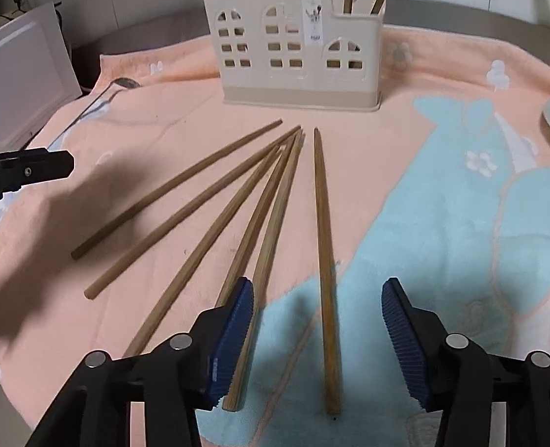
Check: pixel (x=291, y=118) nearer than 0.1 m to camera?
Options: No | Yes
No
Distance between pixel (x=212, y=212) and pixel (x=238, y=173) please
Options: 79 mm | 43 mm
43 mm
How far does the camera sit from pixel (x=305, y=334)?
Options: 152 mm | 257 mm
152 mm
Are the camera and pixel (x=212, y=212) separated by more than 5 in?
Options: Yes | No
Yes
